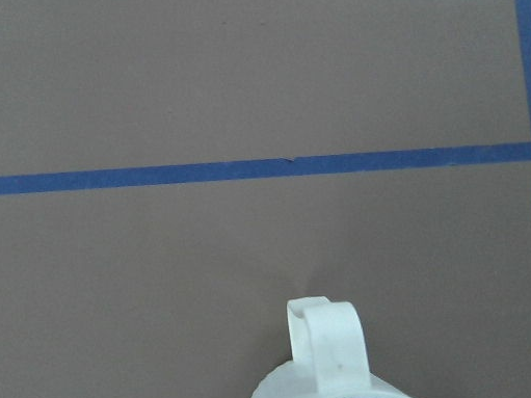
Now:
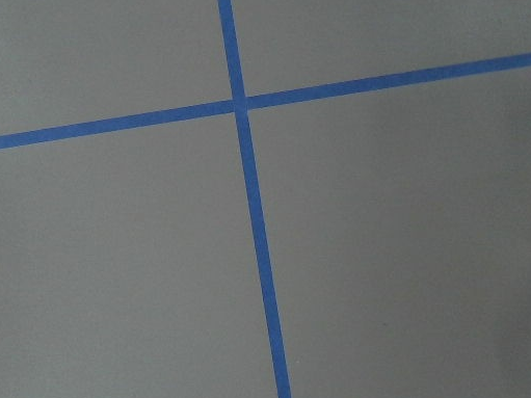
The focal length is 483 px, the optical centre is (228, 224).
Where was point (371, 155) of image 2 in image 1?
out of view
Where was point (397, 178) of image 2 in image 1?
[1, 325]
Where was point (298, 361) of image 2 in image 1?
out of view
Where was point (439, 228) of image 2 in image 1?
out of view
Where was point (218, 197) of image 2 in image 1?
out of view
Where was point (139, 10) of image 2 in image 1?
out of view
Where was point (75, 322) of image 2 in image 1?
out of view
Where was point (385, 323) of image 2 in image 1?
out of view
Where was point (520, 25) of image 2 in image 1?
[201, 123]
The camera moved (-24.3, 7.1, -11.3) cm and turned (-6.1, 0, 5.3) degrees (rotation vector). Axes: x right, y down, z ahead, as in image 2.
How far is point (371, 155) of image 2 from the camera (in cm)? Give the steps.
Same point in image 1: out of view, so can't triangulate
Depth ≈ 36.9 cm
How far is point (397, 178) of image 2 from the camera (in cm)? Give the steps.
Same point in image 1: (1, 325)
Lens distortion: small
With the camera's turn undone = (1, 325) rotated by (6.1, 0, -5.3) degrees = (13, 292)
Disparity in x = 13 - 397 = -384 px
Pixels from centre = 13 - 228 = -215 px
Depth = (focal length × move right - pixels from centre × move ahead) / disparity = (483 × (-24.3) - (-215) × (-11.3)) / (-384) = (-11736.9 - 2429.5) / (-384) = -14166.4 / (-384) = 36.9 cm
